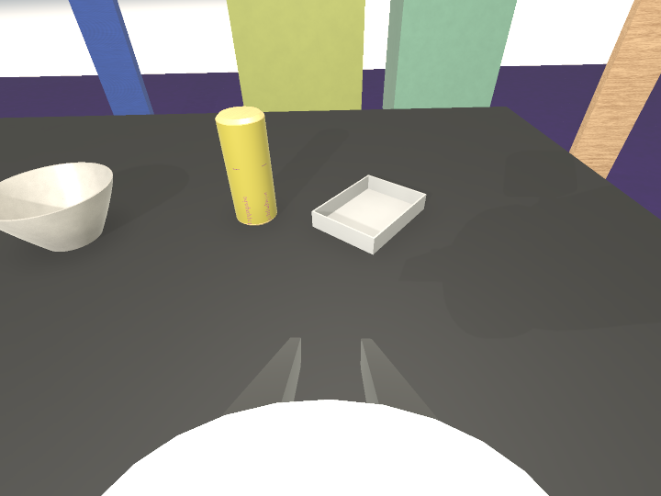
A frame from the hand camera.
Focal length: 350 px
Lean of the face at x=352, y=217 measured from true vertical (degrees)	90
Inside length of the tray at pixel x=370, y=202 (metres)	0.119
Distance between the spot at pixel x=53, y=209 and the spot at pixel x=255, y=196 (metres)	0.263
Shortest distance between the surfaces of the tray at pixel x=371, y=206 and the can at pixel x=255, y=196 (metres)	0.052
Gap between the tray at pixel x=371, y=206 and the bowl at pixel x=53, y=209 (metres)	0.233
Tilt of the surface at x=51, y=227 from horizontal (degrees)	63
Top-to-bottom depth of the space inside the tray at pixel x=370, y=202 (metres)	0.020
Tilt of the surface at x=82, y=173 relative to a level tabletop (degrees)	66
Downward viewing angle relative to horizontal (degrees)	38
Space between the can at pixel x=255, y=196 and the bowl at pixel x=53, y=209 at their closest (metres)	0.131
